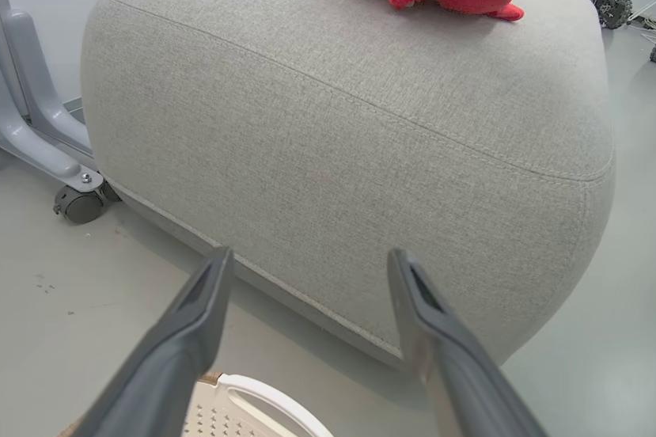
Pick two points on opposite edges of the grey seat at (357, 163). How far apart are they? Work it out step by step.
True span ≈ 52.1 cm
Opposite edges: (97, 157), (614, 169)
Apparent span = √((614 - 97)² + (169 - 157)²) = 517 px
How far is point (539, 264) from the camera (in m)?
0.290
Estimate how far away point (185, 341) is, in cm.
7.7
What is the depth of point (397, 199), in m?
0.301
